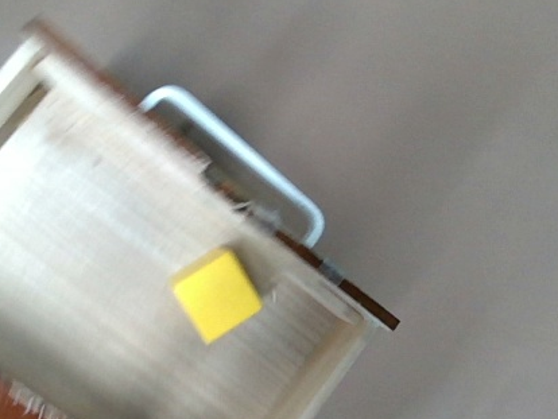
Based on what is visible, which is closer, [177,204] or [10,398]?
[10,398]

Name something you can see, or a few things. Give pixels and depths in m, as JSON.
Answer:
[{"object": "block", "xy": [214, 297], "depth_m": 0.373}, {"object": "white handle", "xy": [235, 147], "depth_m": 0.410}]

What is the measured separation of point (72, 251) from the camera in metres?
0.39

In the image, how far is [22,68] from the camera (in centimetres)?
32.6

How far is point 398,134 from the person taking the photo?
572mm

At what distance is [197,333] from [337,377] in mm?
117

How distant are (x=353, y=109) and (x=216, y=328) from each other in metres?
0.29

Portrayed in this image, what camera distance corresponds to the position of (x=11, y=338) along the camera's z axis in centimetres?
36.5

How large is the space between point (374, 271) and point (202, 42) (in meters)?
0.29

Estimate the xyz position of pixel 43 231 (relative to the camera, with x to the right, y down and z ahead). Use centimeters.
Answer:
(-17.7, 1.6, 37.9)

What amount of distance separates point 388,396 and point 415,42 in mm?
384

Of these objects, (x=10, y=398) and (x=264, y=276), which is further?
(x=264, y=276)

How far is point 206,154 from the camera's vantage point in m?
0.52

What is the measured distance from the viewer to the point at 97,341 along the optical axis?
0.39 meters

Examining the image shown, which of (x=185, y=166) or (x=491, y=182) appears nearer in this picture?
(x=185, y=166)

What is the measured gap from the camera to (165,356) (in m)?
0.41

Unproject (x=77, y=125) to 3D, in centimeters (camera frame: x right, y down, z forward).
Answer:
(-15.3, -6.3, 38.9)

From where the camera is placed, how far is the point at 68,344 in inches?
14.97
